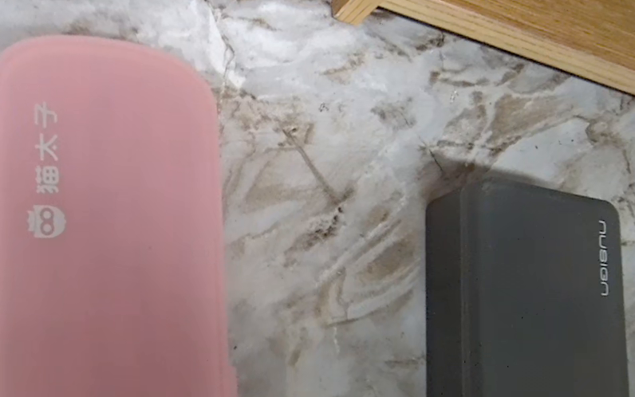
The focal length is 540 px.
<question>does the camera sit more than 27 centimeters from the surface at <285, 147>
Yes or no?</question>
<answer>No.</answer>
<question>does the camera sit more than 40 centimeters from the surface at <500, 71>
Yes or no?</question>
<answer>No.</answer>
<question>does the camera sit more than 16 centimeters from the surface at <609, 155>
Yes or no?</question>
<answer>Yes.</answer>
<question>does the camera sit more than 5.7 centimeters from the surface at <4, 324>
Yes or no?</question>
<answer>Yes.</answer>
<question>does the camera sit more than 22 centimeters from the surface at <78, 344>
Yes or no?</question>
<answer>No.</answer>
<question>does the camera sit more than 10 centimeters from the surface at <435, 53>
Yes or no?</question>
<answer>Yes.</answer>
